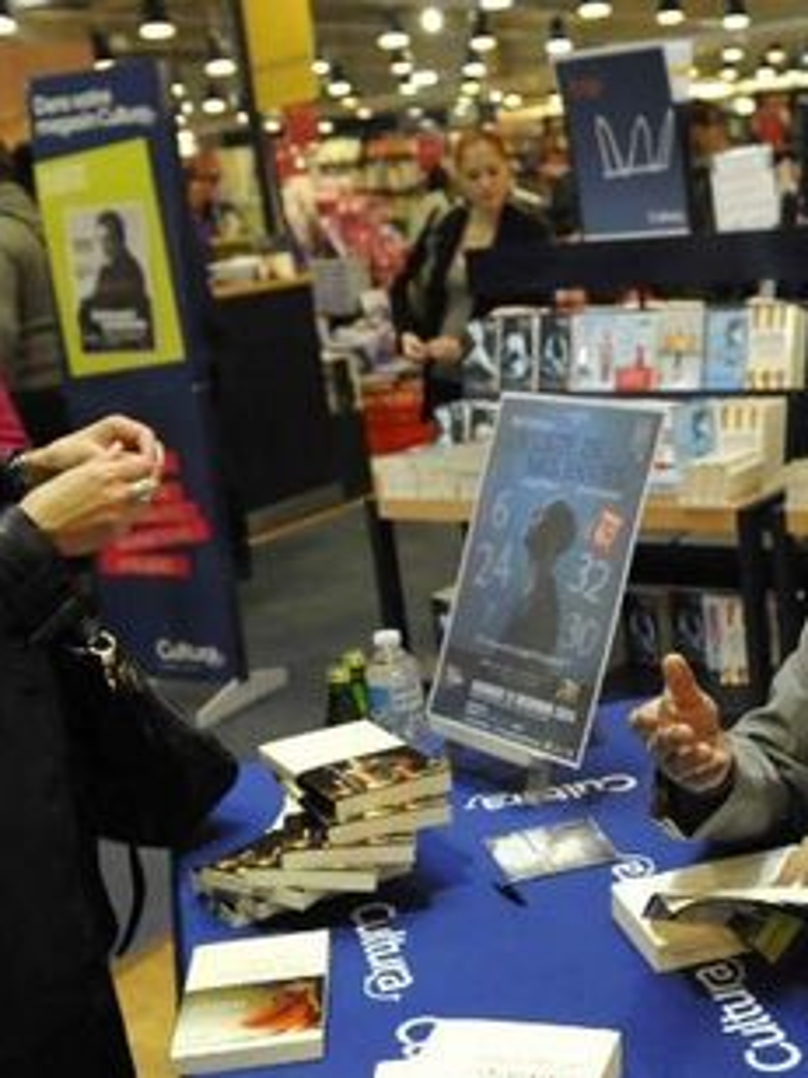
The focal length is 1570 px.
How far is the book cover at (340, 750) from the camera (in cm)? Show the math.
Endpoints: (266, 766), (385, 729)
True size ≈ 15.9 cm
Size in pixels = sqrt((385 - 266)^2 + (766 - 729)^2) = 125 px
Depth = focal length * true size / size in pixels = 1570 * 15.9 / 125 = 199.7 cm
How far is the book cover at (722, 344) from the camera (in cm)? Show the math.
Endpoints: (727, 306), (723, 392)
True size ≈ 23.4 cm
Size in pixels = sqrt((727 - 723)^2 + (392 - 306)^2) = 86 px
Depth = focal length * true size / size in pixels = 1570 * 23.4 / 86 = 427.2 cm
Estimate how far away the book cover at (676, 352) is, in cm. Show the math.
Endpoints: (679, 301), (677, 392)
True size ≈ 25.3 cm
Size in pixels = sqrt((679 - 677)^2 + (392 - 301)^2) = 91 px
Depth = focal length * true size / size in pixels = 1570 * 25.3 / 91 = 436.5 cm
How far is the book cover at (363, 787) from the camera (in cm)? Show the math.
Endpoints: (298, 802), (448, 763)
True size ≈ 18.4 cm
Size in pixels = sqrt((448 - 298)^2 + (802 - 763)^2) = 155 px
Depth = focal length * true size / size in pixels = 1570 * 18.4 / 155 = 186.4 cm
